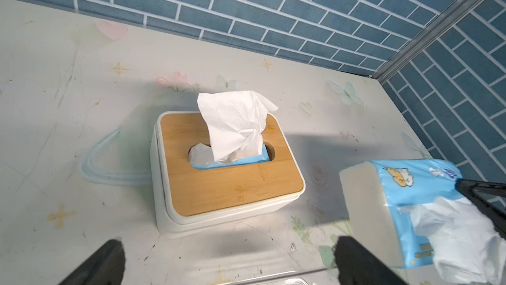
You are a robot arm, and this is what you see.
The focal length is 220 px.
the pack at (x=401, y=187) side-to-side offset:
Right: 8 inches
end effector to the bamboo lid at (x=229, y=177) axial:
5 inches
end effector to the pack at (x=401, y=187) axial:
5 inches
